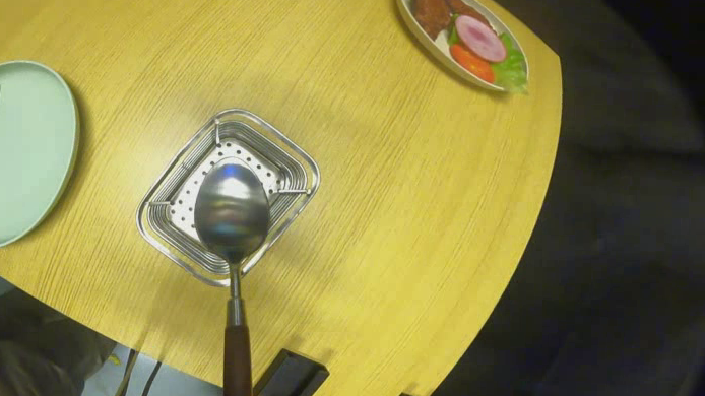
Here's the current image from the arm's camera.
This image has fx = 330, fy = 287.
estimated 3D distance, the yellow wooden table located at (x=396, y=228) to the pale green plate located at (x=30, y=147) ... 359 mm
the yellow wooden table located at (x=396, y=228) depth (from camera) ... 322 mm
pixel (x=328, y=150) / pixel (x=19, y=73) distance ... 321 mm
